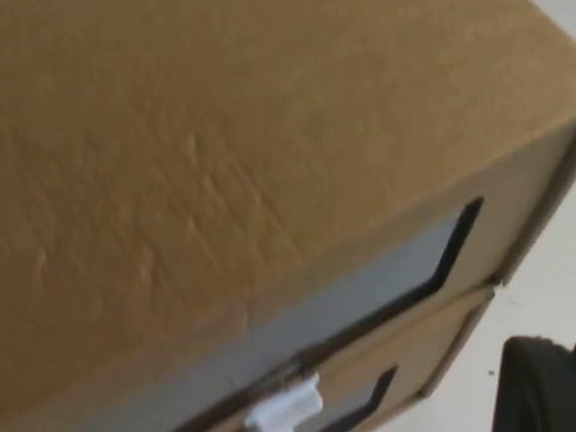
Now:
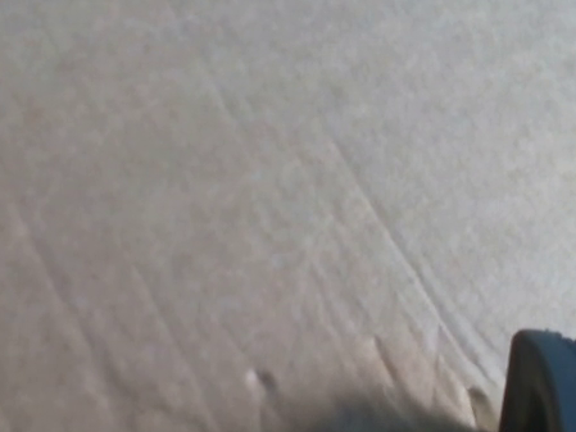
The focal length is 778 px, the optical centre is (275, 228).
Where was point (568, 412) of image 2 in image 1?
on the gripper
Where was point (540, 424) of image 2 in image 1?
on the gripper
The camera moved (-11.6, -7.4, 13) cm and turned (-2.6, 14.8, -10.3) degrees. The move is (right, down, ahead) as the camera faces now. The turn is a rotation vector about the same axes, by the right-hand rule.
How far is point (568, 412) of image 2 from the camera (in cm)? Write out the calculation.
Match in image 1: it moves with the camera, so can't triangulate
Estimated depth ≈ 9.1 cm
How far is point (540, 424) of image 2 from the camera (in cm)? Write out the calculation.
Match in image 1: it moves with the camera, so can't triangulate
Estimated depth ≈ 9.4 cm
